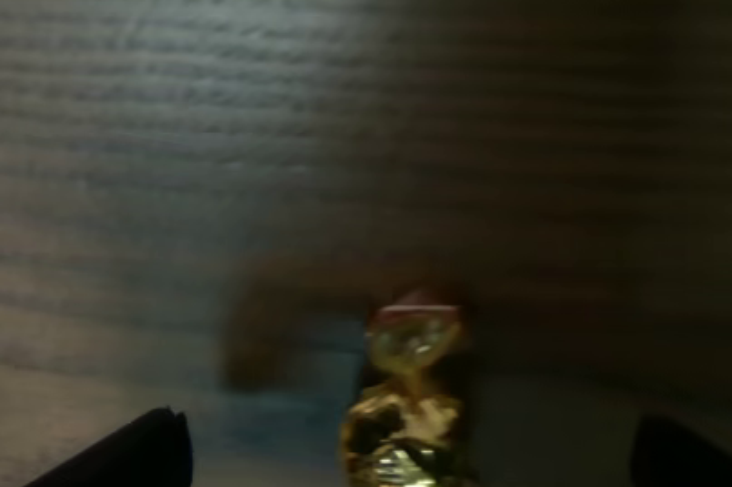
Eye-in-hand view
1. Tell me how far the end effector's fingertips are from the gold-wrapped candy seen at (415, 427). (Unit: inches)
The gold-wrapped candy seen at (415, 427) is 0.2 in away.
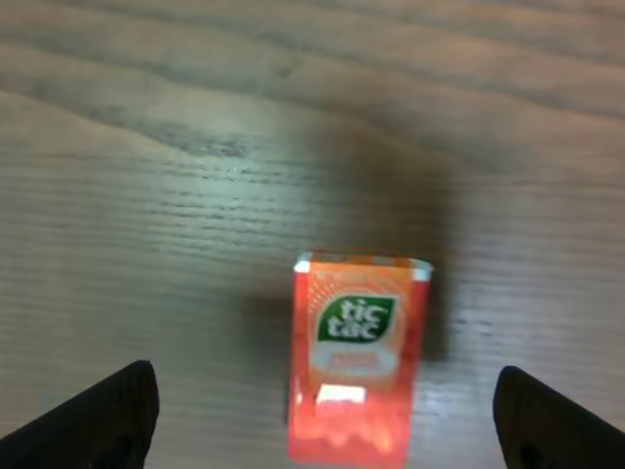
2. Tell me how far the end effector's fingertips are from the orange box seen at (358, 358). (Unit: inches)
The orange box seen at (358, 358) is 1.1 in away.
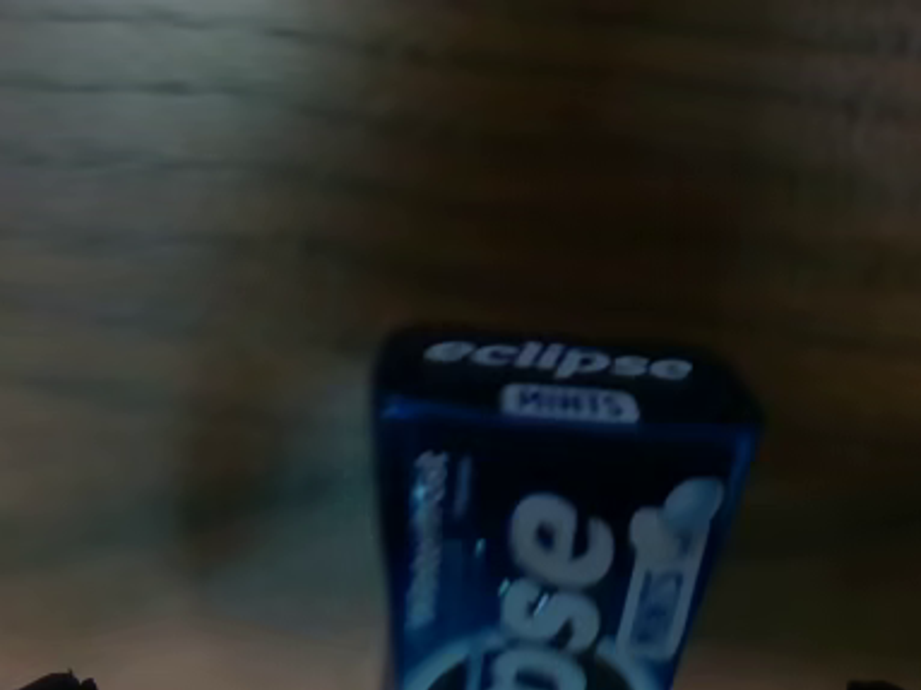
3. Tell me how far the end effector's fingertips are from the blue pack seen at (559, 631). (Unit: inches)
The blue pack seen at (559, 631) is 0.6 in away.
